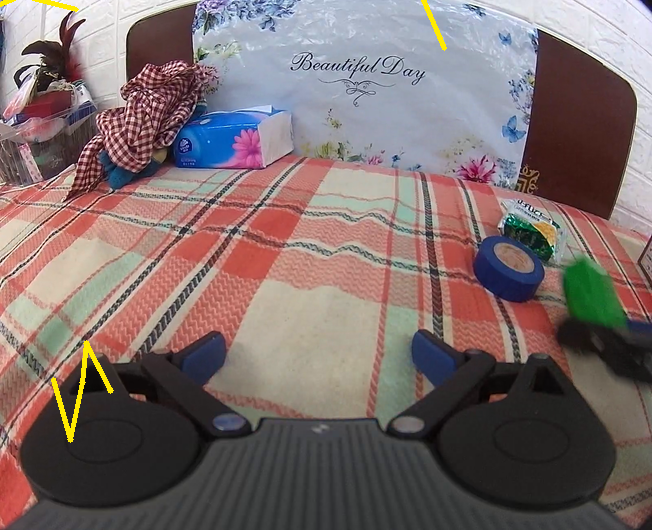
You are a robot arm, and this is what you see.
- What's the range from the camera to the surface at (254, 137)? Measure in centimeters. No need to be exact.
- 32 cm
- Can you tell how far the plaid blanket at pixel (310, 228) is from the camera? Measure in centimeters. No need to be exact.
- 24 cm
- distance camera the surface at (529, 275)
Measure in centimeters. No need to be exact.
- 18 cm
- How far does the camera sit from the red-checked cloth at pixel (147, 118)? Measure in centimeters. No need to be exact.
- 29 cm
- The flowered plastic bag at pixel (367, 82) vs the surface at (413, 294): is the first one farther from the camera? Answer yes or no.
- yes
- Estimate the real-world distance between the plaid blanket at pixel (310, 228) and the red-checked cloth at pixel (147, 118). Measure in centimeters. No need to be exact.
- 24 cm
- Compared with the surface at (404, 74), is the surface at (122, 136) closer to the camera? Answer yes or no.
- yes
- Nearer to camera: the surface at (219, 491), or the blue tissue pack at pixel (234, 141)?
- the surface at (219, 491)
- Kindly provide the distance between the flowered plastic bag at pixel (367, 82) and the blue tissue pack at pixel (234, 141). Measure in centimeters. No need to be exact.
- 18 cm
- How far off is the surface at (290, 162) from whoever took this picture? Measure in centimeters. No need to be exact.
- 37 cm
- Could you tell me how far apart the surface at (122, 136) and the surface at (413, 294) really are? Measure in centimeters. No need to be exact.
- 33 cm
